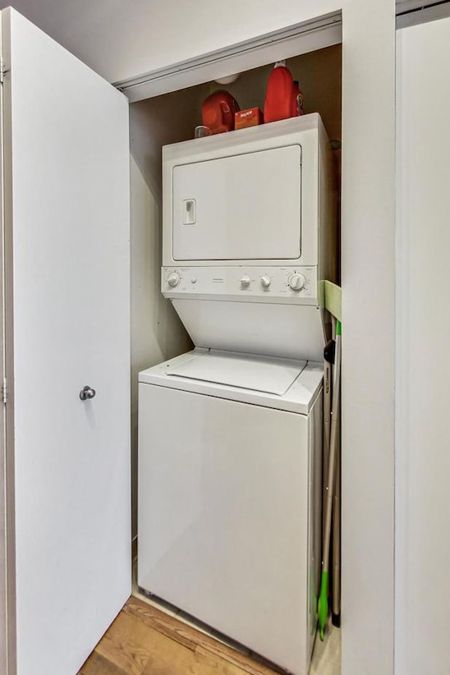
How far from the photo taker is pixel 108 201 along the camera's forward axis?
1.41 m

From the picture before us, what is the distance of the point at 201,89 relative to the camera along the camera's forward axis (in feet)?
6.90

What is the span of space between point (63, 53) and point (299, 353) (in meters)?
1.40

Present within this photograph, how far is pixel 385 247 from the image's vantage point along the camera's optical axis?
0.99 meters

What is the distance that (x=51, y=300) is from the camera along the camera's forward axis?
1.16 m

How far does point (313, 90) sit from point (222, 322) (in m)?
1.32

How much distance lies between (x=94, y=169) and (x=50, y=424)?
934mm

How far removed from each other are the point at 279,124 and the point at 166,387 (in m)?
1.10

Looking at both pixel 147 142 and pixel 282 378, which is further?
pixel 147 142

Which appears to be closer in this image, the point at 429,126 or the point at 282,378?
the point at 429,126

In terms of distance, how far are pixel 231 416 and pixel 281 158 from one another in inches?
38.6

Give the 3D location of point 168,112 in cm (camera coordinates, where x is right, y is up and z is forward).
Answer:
(-30, 119, 187)

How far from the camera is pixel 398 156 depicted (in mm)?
1008

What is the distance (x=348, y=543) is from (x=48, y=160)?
154cm

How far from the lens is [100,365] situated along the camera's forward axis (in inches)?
54.7

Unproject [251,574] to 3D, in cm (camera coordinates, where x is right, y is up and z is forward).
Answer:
(10, -89, 130)

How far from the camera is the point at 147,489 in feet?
5.03

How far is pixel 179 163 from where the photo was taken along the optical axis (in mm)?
1518

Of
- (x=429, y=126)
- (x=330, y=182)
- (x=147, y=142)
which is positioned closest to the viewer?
(x=429, y=126)

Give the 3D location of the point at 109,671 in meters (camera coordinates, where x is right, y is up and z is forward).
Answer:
(-0.43, -1.26, 1.31)

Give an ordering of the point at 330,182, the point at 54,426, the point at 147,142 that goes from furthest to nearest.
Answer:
the point at 147,142, the point at 330,182, the point at 54,426

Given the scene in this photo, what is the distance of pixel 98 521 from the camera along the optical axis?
140 centimetres

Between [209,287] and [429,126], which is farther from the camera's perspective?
[209,287]
